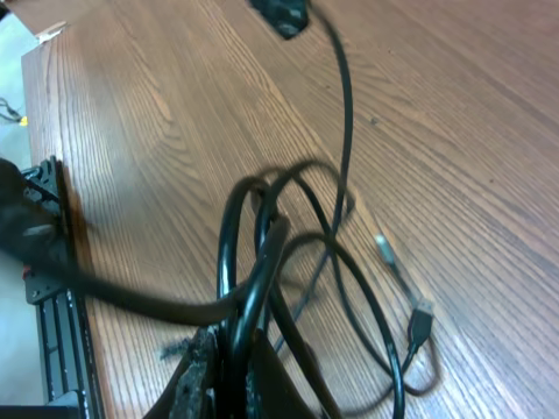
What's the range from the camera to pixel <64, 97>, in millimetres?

About 682 millimetres.

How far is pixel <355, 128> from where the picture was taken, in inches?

About 19.3 inches.

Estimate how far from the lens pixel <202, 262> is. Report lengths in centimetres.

About 45.2 centimetres.

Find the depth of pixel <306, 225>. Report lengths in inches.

About 17.5 inches.

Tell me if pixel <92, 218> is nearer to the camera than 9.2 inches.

No.

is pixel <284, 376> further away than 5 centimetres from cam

Yes.

